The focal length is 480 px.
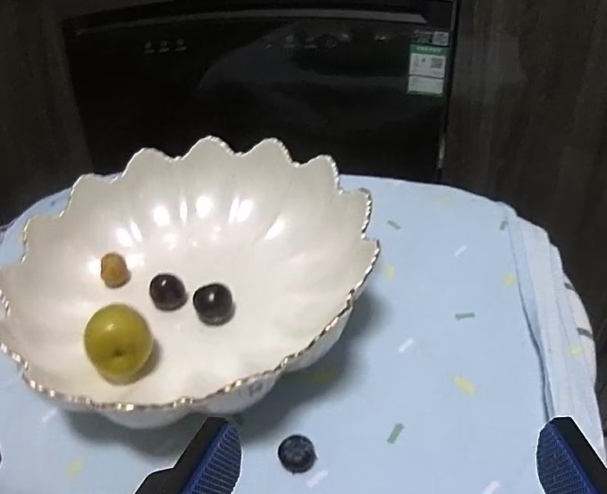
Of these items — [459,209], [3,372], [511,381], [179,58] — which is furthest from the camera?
[179,58]

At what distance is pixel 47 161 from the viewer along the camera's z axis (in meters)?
0.745

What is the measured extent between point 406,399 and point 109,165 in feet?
2.291

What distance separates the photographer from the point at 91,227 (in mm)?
399

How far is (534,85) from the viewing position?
1.679 feet

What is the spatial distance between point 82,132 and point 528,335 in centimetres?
76.0

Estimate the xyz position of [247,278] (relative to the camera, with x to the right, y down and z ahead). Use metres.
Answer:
(-0.045, 0.024, 0.380)

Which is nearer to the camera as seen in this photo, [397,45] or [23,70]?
[397,45]

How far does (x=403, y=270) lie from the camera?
0.378 meters

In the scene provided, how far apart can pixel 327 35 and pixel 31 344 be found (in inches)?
18.49

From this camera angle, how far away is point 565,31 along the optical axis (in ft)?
1.503

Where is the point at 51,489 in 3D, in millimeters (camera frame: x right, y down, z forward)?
(-167, 144, 247)

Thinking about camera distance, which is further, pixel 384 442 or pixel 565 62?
pixel 565 62

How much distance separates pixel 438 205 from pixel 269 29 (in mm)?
327

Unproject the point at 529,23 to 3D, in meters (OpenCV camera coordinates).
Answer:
(0.245, -0.265, 0.469)

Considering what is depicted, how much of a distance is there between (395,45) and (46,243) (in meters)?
0.435

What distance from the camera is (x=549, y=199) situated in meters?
0.593

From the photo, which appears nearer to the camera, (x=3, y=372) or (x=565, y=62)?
(x=3, y=372)

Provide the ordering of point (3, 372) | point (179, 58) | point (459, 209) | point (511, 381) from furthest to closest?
point (179, 58) > point (459, 209) > point (3, 372) > point (511, 381)

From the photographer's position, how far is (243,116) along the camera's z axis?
66.5 cm

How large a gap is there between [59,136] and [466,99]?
659mm

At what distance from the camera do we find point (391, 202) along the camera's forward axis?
45.4 centimetres

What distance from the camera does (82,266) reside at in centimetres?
38.7
